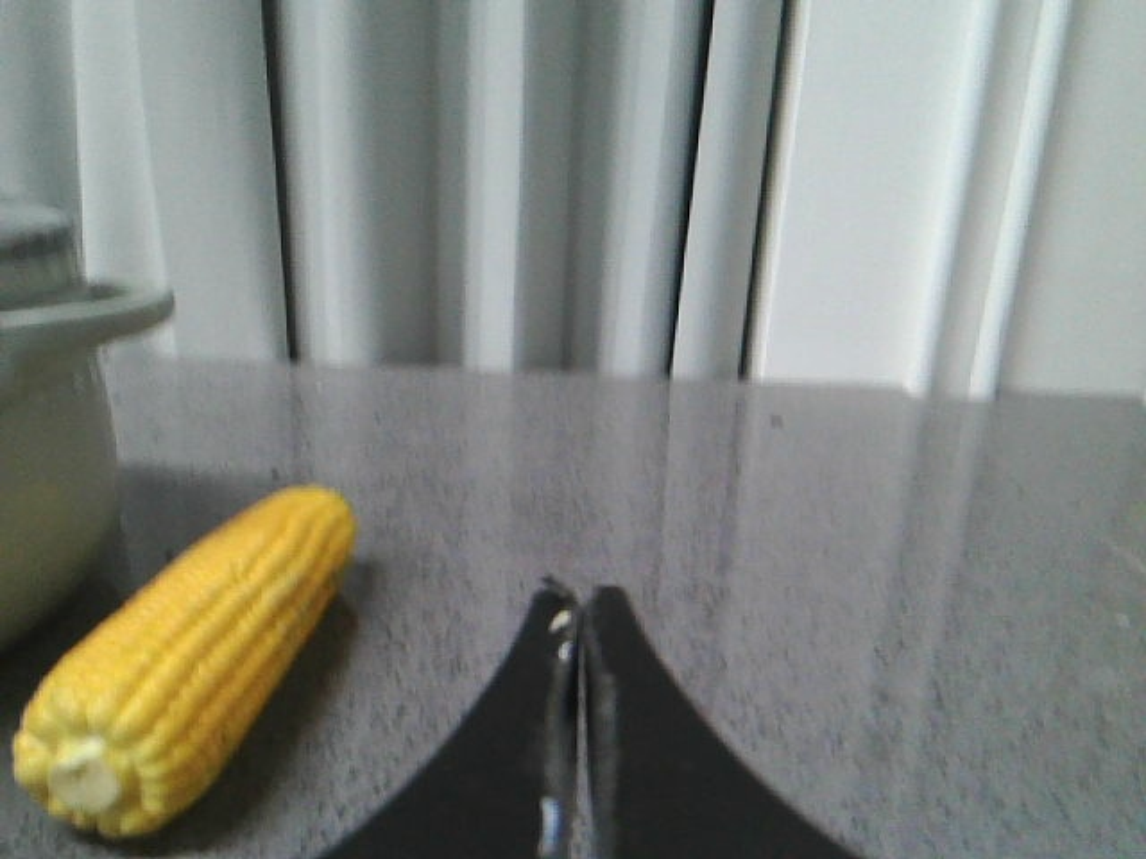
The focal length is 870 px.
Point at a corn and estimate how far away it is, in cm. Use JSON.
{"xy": [145, 707], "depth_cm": 21.3}
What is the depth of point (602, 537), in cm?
41.2
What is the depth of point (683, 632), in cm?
33.4
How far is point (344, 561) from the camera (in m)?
0.33
